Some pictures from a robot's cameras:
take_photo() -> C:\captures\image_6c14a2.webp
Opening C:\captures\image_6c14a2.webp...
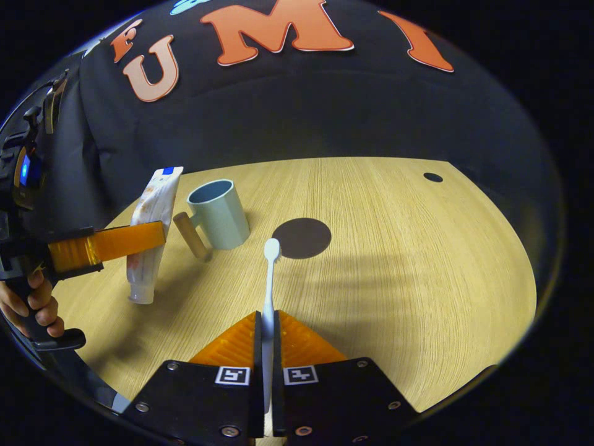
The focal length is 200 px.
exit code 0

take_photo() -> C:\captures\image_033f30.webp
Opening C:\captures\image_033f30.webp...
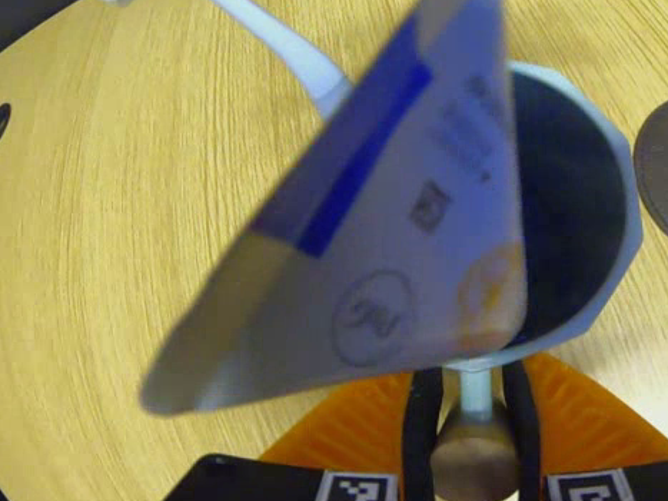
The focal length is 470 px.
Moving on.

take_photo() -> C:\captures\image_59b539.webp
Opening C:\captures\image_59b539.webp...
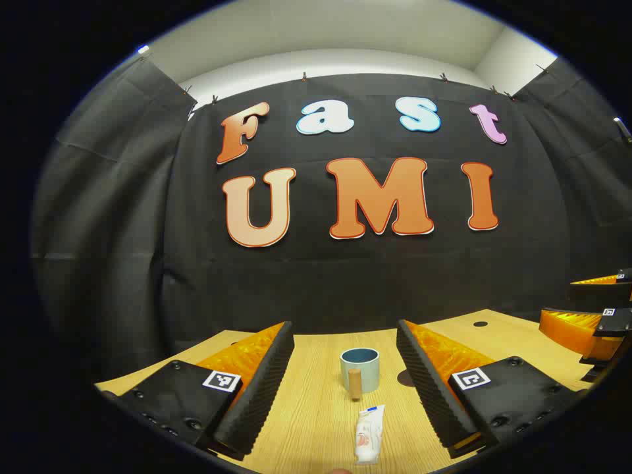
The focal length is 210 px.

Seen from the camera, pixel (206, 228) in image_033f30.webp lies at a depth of 243 mm.
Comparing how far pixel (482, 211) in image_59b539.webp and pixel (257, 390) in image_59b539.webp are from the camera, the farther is pixel (482, 211) in image_59b539.webp.
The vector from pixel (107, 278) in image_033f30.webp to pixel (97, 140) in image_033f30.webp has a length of 110 mm.
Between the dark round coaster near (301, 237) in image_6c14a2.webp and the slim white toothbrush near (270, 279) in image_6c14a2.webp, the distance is 145 mm.
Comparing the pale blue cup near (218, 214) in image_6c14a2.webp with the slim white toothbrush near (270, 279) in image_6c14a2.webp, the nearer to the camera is the slim white toothbrush.
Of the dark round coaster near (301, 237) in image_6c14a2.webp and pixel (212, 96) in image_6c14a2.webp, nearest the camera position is the dark round coaster near (301, 237) in image_6c14a2.webp.
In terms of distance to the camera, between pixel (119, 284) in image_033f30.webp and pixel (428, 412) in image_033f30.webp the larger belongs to pixel (119, 284) in image_033f30.webp.
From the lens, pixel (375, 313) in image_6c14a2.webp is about 184 mm away.
